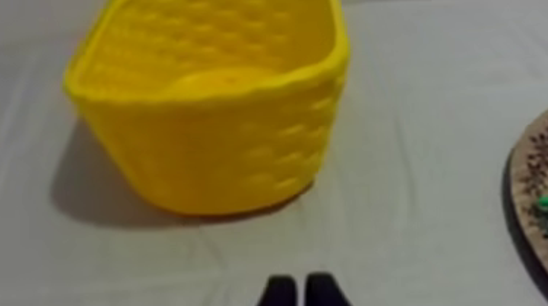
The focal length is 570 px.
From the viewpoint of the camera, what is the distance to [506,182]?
42.0 cm

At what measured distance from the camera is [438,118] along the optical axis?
0.49 meters

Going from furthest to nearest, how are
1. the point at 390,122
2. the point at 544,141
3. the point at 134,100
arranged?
1. the point at 390,122
2. the point at 544,141
3. the point at 134,100

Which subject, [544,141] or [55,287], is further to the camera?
[544,141]

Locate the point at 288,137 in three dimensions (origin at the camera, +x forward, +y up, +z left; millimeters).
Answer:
(363, 10, -9)

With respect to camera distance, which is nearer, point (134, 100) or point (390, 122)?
point (134, 100)

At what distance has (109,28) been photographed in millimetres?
444

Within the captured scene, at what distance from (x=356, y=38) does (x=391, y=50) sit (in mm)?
46

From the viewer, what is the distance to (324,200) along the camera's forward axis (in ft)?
1.37

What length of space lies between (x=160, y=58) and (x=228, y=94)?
21.8 centimetres

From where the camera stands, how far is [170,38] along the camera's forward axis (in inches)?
20.58

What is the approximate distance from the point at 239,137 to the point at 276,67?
8.37 inches

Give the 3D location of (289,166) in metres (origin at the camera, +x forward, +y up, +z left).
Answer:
(0.383, -0.009, -0.011)

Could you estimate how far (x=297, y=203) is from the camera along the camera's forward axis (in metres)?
0.42

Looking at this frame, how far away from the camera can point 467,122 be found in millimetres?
486

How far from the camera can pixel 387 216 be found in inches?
15.75

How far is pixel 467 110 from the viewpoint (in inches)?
19.68

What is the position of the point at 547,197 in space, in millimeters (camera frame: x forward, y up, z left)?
(368, -30, -195)

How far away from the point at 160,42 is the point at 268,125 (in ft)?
0.70

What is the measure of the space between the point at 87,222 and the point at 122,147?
0.09 meters

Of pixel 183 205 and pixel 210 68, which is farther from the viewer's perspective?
pixel 210 68

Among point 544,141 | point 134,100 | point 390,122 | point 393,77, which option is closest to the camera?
point 134,100

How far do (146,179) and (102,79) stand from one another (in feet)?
0.30
